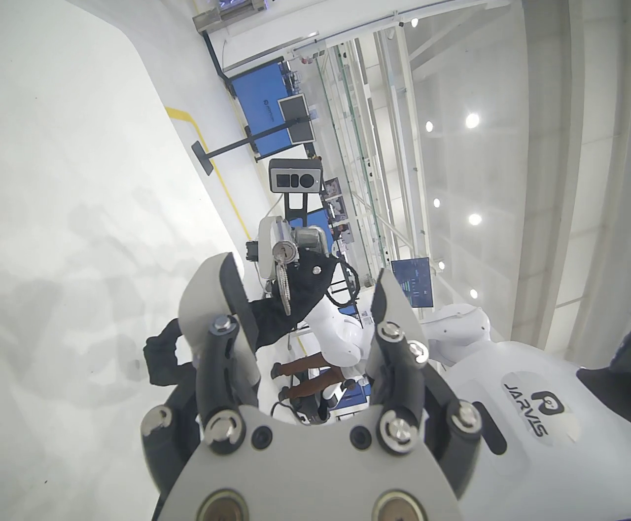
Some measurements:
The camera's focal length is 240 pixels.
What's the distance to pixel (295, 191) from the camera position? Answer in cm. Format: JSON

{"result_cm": 29.1}

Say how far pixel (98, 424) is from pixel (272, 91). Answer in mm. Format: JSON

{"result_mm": 4265}

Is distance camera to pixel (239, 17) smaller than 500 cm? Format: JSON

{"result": true}

